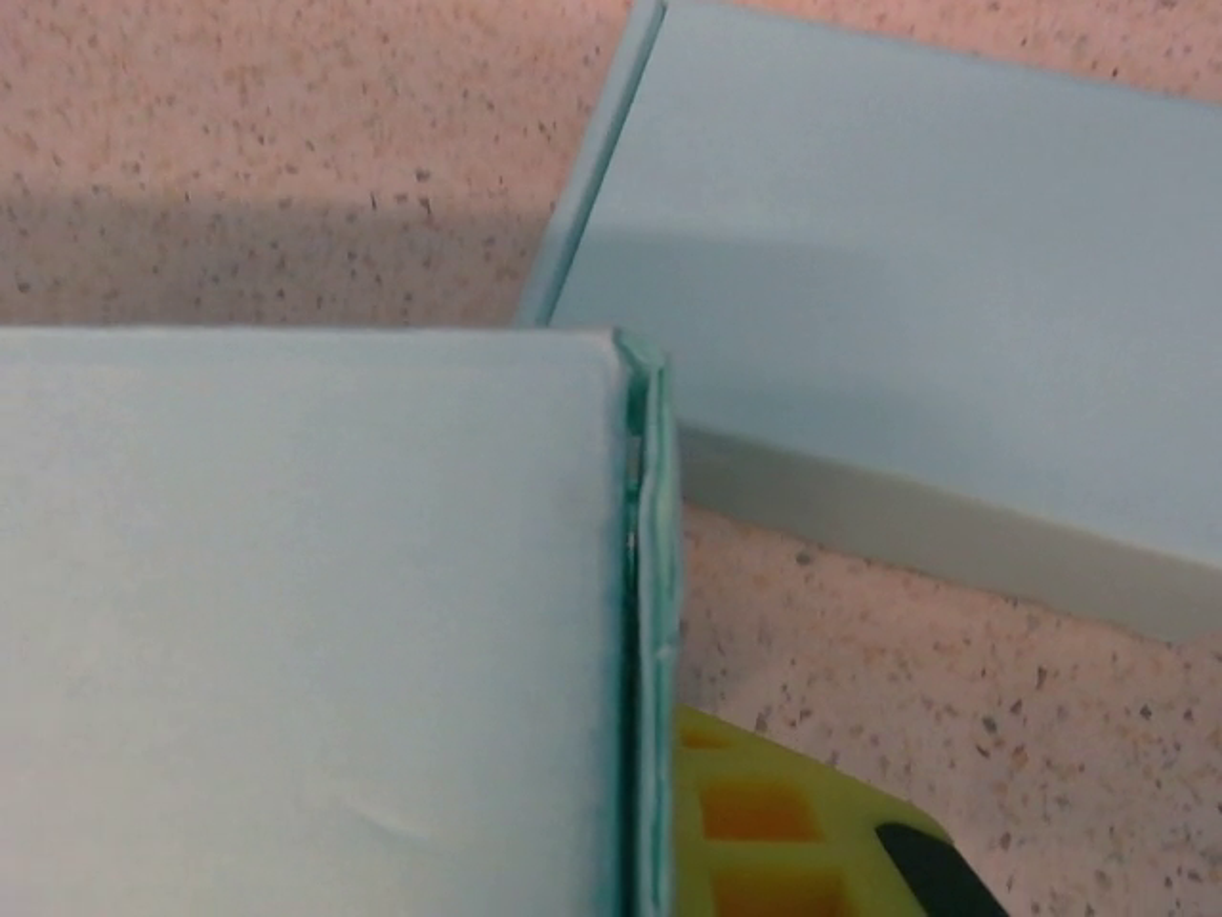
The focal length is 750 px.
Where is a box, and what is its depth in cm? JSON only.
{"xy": [923, 272], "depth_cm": 14.4}
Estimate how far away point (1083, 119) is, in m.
0.15
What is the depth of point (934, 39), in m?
0.22
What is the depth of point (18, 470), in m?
0.06
